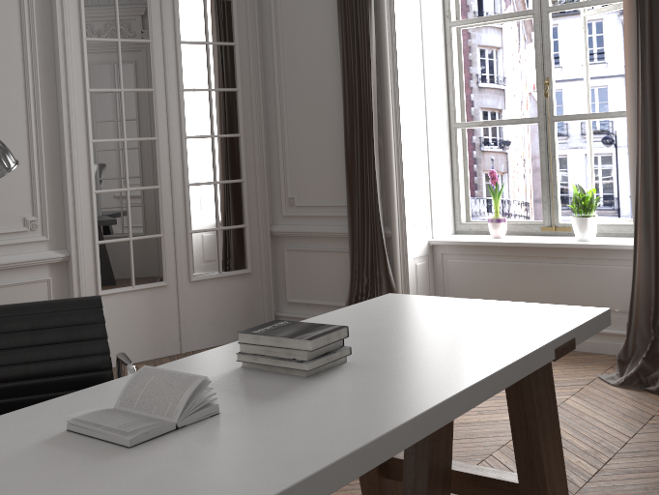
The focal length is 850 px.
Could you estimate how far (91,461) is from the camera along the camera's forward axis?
1.77 m

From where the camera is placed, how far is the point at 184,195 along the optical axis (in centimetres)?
592

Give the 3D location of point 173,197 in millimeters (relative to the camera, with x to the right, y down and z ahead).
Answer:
(-1081, -343, 5856)

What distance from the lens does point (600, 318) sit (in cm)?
303

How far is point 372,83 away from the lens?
5.68m

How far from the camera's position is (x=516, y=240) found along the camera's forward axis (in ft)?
19.0

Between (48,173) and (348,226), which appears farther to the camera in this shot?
(348,226)

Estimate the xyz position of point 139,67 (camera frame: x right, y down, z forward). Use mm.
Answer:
(-1285, -1218, 5643)

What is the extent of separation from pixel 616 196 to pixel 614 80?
1.12 m

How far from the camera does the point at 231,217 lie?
619 centimetres

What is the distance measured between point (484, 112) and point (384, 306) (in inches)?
236

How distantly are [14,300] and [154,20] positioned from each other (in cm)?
207

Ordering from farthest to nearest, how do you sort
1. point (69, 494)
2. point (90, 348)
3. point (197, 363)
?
point (90, 348) → point (197, 363) → point (69, 494)

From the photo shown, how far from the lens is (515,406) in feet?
9.26

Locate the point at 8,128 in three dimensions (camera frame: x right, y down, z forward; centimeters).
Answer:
(-200, -74, 516)

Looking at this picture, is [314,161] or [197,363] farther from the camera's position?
[314,161]

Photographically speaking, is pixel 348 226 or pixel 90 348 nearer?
pixel 90 348

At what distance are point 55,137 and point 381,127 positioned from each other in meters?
2.17

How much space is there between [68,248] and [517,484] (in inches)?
136

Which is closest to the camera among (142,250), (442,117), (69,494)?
(69,494)

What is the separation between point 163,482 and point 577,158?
25.1ft

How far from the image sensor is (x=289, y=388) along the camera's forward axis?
2.26 m

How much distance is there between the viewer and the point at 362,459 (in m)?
1.81
